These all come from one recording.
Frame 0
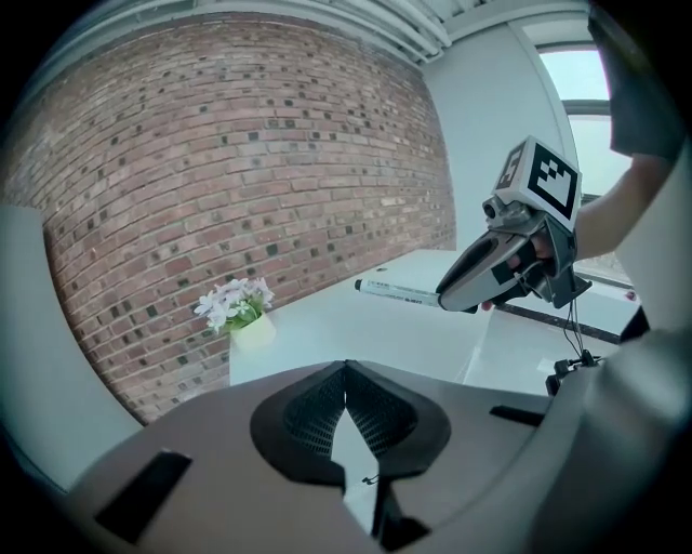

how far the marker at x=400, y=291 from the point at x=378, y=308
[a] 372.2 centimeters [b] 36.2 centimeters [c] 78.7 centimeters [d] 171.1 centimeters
[b] 36.2 centimeters
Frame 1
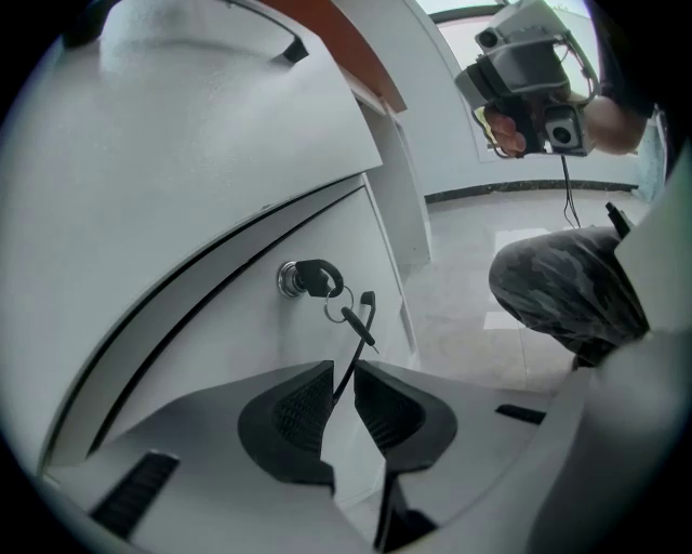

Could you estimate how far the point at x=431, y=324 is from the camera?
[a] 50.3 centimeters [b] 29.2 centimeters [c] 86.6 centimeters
[a] 50.3 centimeters
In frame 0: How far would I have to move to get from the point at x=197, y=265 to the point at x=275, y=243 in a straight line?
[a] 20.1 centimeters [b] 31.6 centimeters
[b] 31.6 centimeters
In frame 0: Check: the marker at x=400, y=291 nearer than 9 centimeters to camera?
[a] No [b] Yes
[a] No
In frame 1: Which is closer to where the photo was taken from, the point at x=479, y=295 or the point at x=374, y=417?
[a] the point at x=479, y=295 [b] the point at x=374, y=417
[b] the point at x=374, y=417
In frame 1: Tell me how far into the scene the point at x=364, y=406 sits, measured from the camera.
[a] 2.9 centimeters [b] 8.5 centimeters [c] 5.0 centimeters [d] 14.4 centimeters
[b] 8.5 centimeters
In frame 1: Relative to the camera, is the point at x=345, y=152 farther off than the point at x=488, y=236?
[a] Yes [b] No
[b] No
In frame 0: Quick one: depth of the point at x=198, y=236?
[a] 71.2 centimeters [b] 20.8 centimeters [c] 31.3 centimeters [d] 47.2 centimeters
[d] 47.2 centimeters
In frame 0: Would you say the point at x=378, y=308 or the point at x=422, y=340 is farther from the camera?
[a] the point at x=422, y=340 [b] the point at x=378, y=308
[b] the point at x=378, y=308
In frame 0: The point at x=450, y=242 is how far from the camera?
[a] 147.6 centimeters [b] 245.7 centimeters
[a] 147.6 centimeters
